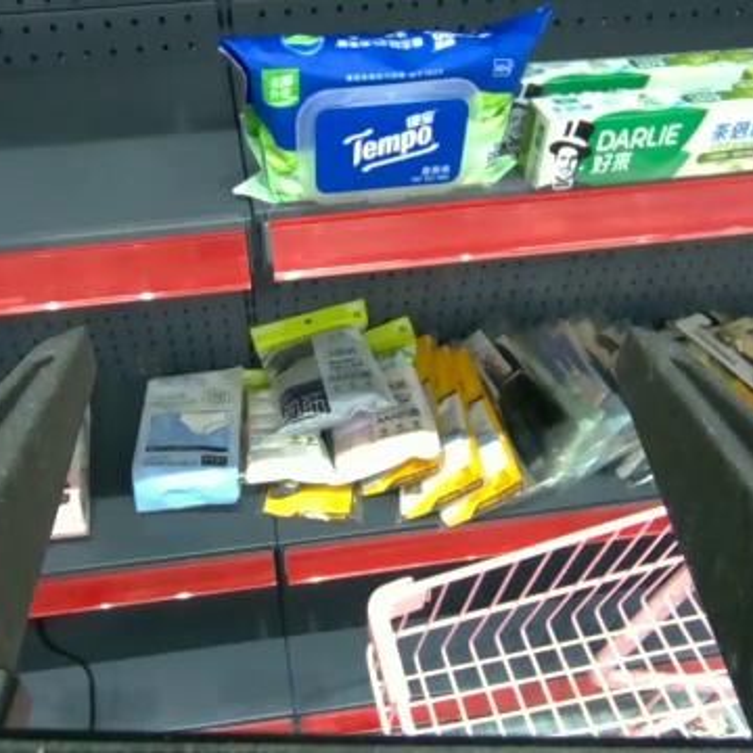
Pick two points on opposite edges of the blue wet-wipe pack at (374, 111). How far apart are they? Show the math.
Physical size ~ 16.6 cm
Opposite edges: (244, 124), (513, 99)
Size in the image = sqrt((513 - 244)**2 + (124 - 99)**2) = 270 px
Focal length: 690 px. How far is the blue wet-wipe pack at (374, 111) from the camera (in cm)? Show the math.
Depth = focal length * physical size / size in the image = 690 * 16.6 / 270 = 42.4 cm
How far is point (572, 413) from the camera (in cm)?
79.0
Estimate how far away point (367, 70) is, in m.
0.399
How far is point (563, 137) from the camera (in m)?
0.438
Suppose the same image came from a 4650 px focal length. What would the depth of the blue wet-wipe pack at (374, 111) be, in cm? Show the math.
Depth = focal length * physical size / size in the image = 4650 * 16.6 / 270 = 285.9 cm
